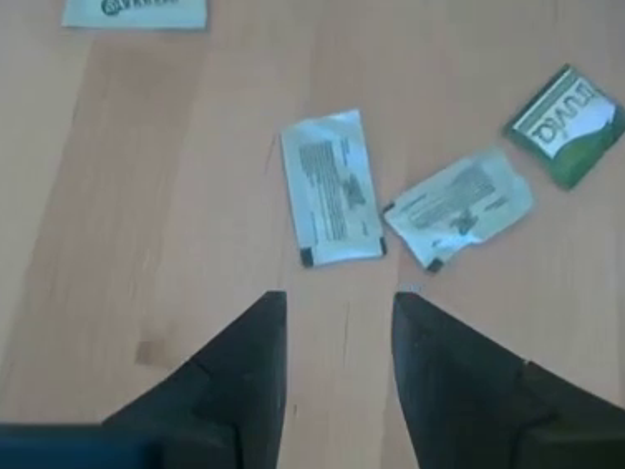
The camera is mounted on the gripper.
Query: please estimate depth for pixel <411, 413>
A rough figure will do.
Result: 9 cm
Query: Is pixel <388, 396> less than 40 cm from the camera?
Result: Yes
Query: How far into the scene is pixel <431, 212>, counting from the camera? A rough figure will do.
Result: 22 cm
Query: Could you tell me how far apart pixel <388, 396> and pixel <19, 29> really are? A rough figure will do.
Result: 22 cm
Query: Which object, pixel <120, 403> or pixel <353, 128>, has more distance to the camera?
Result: Pixel <353, 128>
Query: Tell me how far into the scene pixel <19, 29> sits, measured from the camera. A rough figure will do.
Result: 23 cm
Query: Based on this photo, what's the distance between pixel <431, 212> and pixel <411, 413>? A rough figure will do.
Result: 14 cm
